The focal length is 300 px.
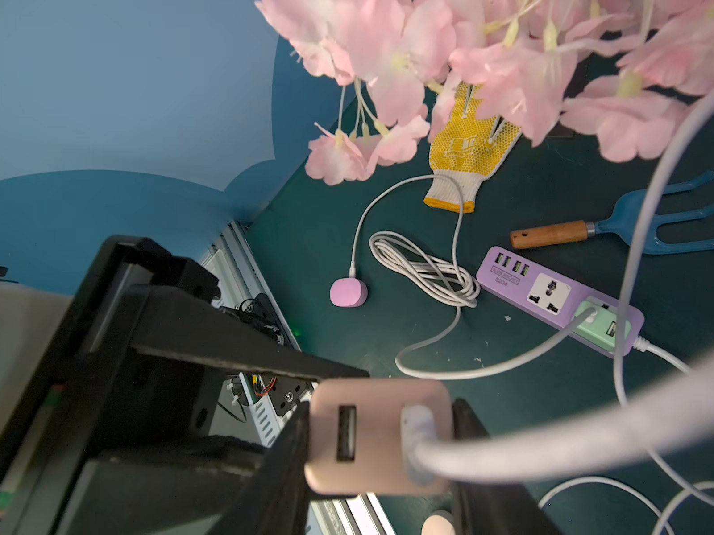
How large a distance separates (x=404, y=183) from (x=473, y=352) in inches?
10.62

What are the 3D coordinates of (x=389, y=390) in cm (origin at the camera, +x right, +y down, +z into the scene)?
(0.9, 3.1, 8.4)

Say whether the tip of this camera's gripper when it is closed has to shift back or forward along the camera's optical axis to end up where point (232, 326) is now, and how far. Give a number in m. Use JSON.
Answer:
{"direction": "forward", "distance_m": 0.019}

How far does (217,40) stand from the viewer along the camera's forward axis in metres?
0.474

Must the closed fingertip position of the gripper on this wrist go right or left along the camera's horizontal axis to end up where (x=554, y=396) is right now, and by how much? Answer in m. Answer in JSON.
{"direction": "right", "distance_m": 0.207}

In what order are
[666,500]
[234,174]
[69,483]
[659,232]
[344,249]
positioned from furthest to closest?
[234,174], [344,249], [659,232], [666,500], [69,483]

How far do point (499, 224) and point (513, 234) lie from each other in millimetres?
36

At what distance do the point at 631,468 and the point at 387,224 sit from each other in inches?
15.17

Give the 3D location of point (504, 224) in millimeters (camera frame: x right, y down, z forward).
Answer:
(201, -55, 392)

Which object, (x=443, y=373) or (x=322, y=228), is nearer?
(x=443, y=373)

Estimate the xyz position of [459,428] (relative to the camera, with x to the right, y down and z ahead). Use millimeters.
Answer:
(28, 40, 81)

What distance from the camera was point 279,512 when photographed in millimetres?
77

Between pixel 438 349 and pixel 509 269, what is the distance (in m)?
0.132

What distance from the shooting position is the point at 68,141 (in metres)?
0.481

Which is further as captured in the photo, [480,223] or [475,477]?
[480,223]

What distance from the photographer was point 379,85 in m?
0.113

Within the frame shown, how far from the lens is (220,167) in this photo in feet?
2.003

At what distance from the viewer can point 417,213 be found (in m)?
0.469

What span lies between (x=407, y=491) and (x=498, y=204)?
1.309 feet

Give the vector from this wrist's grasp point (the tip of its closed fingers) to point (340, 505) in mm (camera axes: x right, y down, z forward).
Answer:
(-26, 244, 315)

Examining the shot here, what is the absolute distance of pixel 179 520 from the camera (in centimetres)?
10.6

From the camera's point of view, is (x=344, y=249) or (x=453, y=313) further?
(x=344, y=249)

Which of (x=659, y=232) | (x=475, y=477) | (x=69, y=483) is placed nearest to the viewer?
(x=475, y=477)

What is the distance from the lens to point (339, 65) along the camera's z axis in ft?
0.381

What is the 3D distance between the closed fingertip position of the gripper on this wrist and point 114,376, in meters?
0.084

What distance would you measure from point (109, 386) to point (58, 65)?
538 mm

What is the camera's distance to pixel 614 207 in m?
0.323
